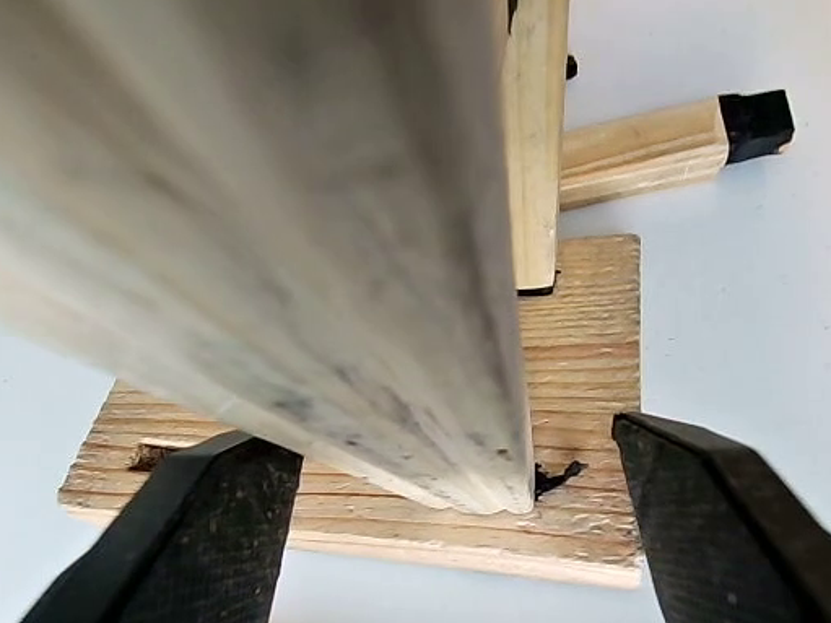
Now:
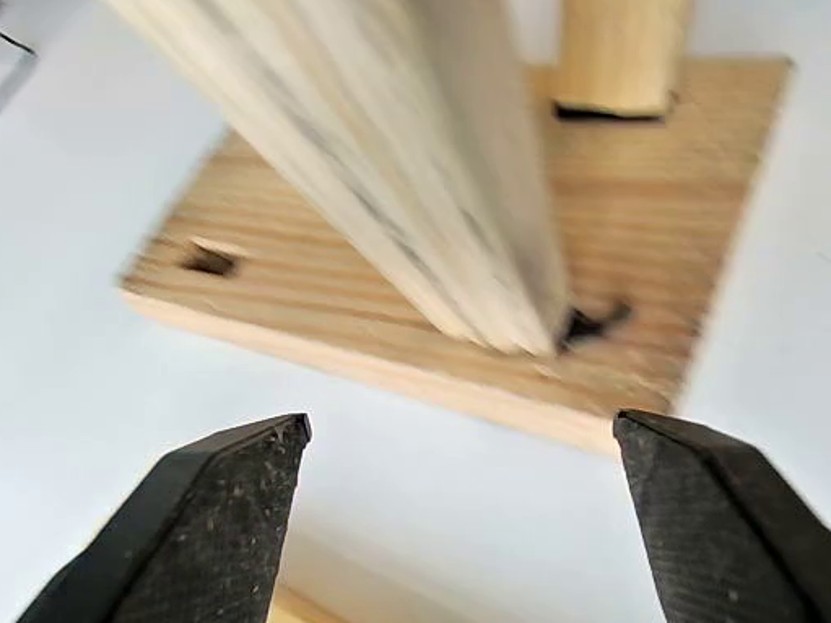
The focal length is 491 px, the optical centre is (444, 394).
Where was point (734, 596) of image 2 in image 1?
on the gripper
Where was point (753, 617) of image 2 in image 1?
on the gripper
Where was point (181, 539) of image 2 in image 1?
on the gripper
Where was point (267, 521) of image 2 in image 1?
on the gripper
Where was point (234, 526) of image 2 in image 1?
on the gripper
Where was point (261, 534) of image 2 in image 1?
on the gripper
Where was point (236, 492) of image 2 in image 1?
on the gripper
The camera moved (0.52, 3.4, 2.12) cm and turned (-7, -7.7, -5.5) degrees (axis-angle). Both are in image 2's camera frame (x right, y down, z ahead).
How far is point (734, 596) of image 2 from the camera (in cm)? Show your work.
In image 1: it moves with the camera, so can't triangulate
Depth by eye ≈ 6.1 cm
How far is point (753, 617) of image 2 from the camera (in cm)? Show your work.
In image 1: it moves with the camera, so can't triangulate
Depth by eye ≈ 5.8 cm
